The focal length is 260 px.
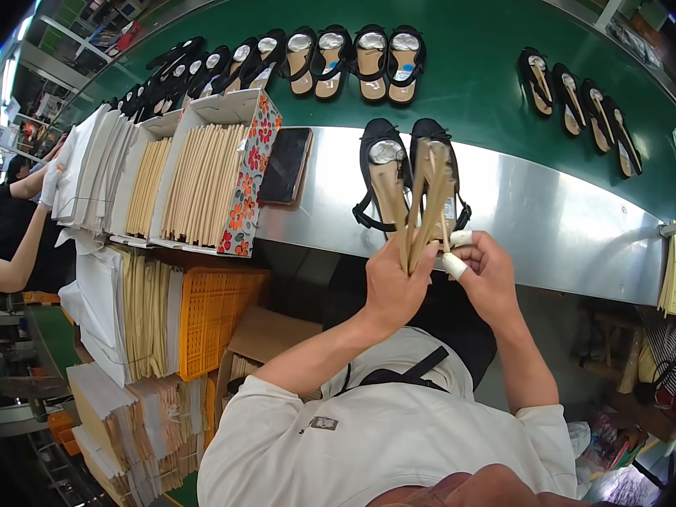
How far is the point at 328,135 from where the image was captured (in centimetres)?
150.9

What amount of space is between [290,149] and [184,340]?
692 millimetres

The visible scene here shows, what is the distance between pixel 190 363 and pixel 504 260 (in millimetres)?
959

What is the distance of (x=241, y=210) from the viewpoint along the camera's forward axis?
1.386 ft

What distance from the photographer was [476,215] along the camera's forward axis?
1.382m

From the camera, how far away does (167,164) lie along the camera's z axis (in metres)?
0.437

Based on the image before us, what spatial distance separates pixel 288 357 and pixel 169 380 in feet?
2.348

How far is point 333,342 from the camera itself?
341mm

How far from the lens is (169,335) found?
672 millimetres

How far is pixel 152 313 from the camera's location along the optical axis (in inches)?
23.53

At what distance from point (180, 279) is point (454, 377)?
777 millimetres

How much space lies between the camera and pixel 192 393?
862 millimetres

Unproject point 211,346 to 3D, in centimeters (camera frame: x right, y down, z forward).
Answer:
(-49.1, 35.8, 87.8)

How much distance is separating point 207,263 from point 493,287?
0.854 metres

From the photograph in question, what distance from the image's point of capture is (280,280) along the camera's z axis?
1.284 metres

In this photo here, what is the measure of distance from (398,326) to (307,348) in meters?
0.137

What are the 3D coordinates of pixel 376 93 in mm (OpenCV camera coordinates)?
(78, -334, 465)

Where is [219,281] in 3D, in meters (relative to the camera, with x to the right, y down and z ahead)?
(-0.441, 0.104, 0.893)
